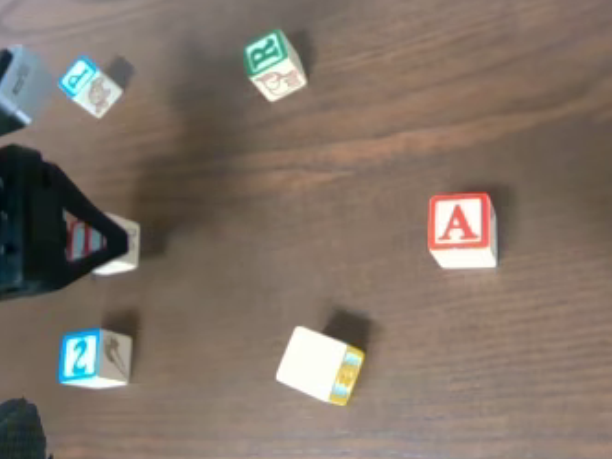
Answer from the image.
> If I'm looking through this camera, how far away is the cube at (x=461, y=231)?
29.7 cm
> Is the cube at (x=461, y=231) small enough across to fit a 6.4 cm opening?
yes
